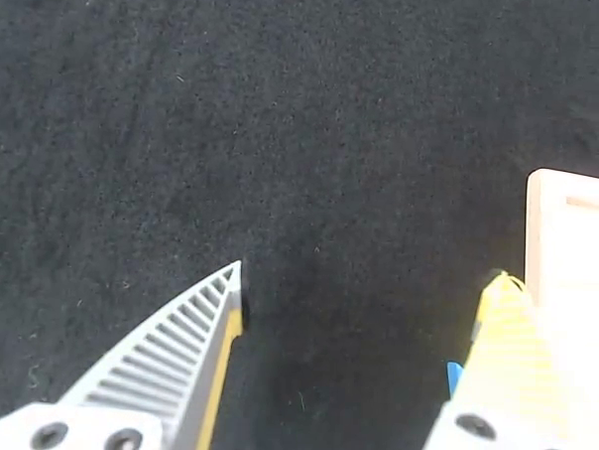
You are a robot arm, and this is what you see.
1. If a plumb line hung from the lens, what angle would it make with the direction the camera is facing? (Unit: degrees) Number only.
14
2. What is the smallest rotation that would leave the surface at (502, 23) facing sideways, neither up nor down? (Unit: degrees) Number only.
90
